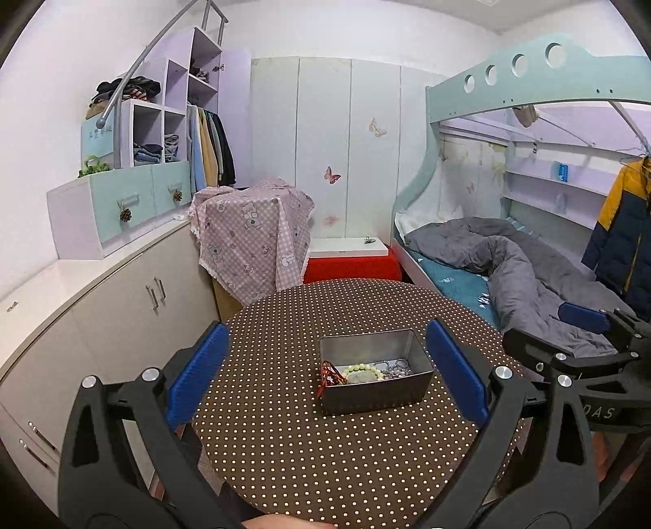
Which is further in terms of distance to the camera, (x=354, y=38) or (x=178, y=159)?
(x=354, y=38)

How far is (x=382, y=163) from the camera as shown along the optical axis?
5.914 ft

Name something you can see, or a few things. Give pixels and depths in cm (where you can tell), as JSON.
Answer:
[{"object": "cloth-covered stand", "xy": [252, 231], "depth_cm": 118.8}, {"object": "round brown polka-dot table", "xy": [325, 456], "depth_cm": 22.1}, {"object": "low white cabinet", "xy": [121, 300], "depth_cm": 58.4}, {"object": "pale green bead bracelet", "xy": [363, 371]}, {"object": "red box", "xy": [352, 268], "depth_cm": 169.3}, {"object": "silver chain", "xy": [396, 368]}]

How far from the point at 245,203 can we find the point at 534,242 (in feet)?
5.561

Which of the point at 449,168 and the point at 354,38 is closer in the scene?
the point at 354,38

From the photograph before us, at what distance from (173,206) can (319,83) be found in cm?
133.5

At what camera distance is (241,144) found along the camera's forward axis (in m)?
1.603

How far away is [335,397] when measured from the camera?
0.865 feet

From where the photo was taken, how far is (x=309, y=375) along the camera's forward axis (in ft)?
1.149

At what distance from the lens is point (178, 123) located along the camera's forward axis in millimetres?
1084

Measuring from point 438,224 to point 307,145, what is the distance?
112.2cm

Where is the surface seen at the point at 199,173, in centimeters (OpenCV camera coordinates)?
(-70.4, -43.4, 121.5)

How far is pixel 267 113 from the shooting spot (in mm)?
1613

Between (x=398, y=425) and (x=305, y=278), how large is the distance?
1460mm

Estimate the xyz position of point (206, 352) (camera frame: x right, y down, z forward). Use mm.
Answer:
(-50, 42, 90)

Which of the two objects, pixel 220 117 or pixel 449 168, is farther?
pixel 449 168

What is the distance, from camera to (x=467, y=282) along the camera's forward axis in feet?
3.844

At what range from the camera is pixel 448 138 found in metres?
1.729
